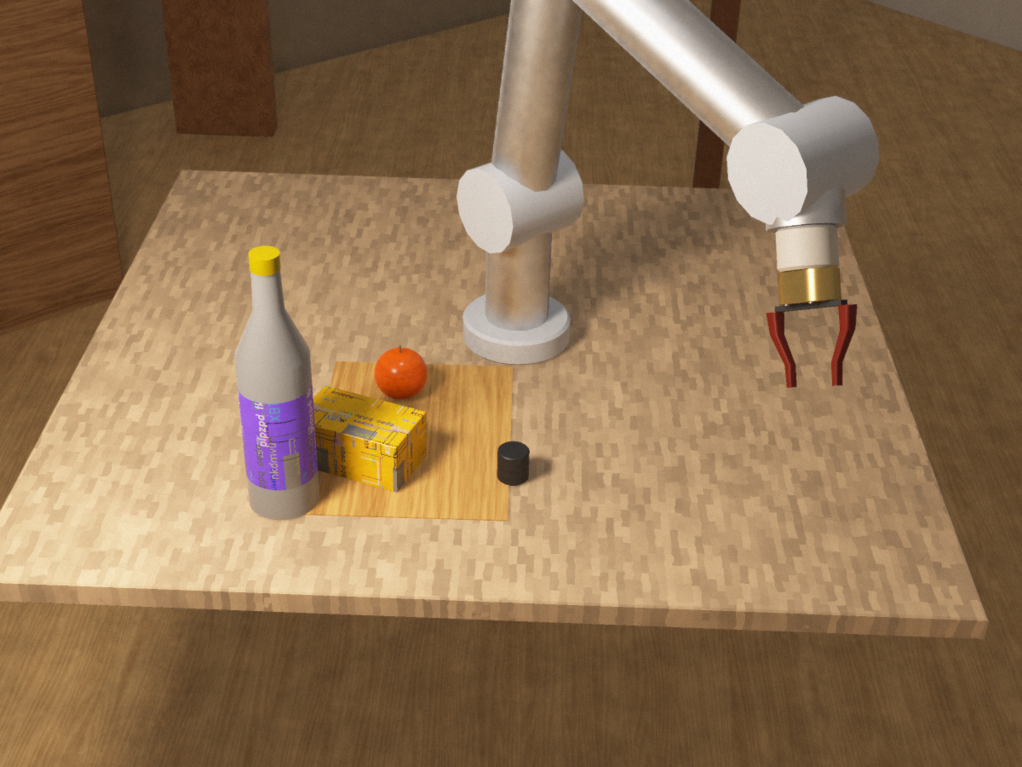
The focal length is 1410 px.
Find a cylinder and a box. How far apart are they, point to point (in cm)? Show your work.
Cylinder: at (513, 463), depth ≈ 154.0 cm
Box: at (368, 438), depth ≈ 152.2 cm
Offset across the image ≈ 15.9 cm
Depth offset = 154.0 − 152.2 = 1.8 cm
Straight-line distance = √(offset across the image² + depth offset²) = √(15.9² + 1.8²) = 16.0 cm
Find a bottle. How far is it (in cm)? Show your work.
Pixel: (276, 400)
Edges: (238, 386), (311, 379)
Size in the image = √((311 − 238)² + (386 − 379)²) = 73 px
Actual size ≈ 7.3 cm
Depth = focal length × actual size ÷ size in the image = 1410 × 7.3 ÷ 73 = 141.0 cm
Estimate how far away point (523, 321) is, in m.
1.763
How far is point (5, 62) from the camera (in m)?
2.845
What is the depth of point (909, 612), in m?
1.405
